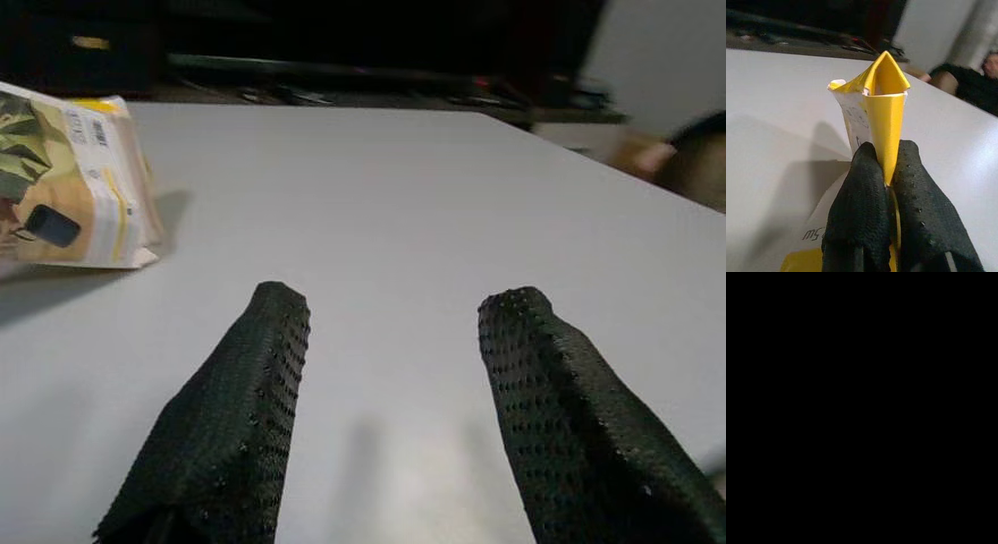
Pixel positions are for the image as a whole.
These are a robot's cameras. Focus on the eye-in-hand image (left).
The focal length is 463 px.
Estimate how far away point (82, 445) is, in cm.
17.6
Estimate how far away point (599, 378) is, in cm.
6.8
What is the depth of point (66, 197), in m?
0.235
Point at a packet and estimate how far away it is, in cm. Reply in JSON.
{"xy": [67, 177], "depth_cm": 23.8}
